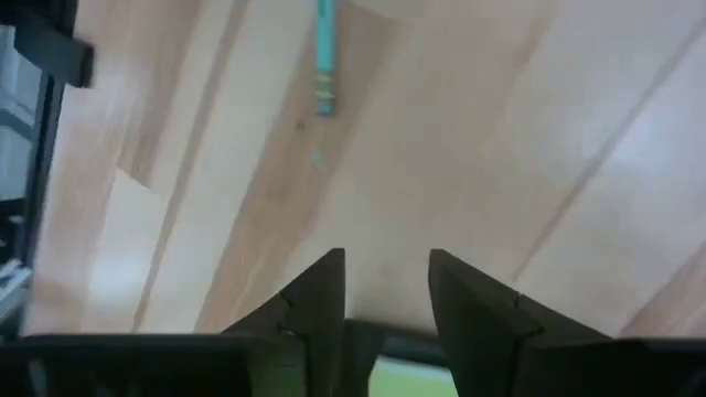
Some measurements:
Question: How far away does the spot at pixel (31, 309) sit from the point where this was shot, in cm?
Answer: 28.0 centimetres

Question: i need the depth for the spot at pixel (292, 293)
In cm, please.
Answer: 7.4 centimetres

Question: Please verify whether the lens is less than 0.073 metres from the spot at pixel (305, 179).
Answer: no

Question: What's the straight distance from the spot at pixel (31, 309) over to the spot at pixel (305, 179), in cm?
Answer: 27.0 centimetres

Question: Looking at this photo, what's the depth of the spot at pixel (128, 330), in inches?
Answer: 9.7 inches

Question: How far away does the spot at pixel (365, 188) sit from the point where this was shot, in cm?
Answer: 16.7 centimetres

